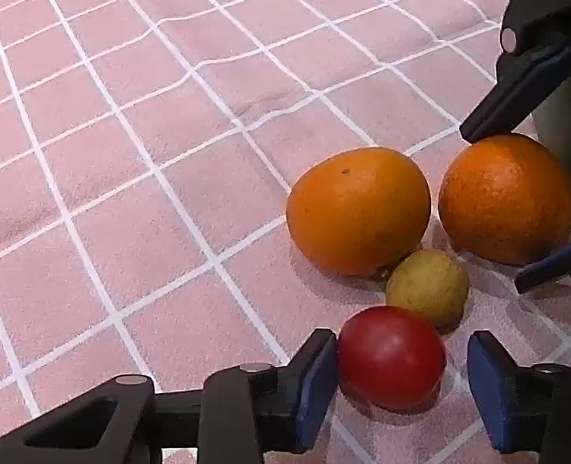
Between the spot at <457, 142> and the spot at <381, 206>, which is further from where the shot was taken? spot at <457, 142>
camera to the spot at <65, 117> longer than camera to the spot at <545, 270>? yes
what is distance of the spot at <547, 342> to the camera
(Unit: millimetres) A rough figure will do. 164
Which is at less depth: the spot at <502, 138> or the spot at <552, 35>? spot at <552, 35>
